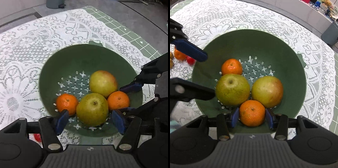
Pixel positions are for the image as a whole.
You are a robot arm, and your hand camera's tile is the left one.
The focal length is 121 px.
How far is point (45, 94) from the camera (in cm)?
20.4
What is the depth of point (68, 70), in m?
0.294
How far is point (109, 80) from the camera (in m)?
0.251
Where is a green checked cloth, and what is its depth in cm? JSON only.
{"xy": [128, 35], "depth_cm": 47.8}
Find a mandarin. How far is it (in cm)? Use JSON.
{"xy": [66, 103], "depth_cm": 22.8}
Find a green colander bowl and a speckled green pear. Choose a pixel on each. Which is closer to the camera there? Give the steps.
Green colander bowl: at (73, 59), depth ≈ 27.8 cm
Speckled green pear: at (91, 109), depth ≈ 20.4 cm
Depths: 20.4 < 27.8
Closer to the camera: speckled green pear
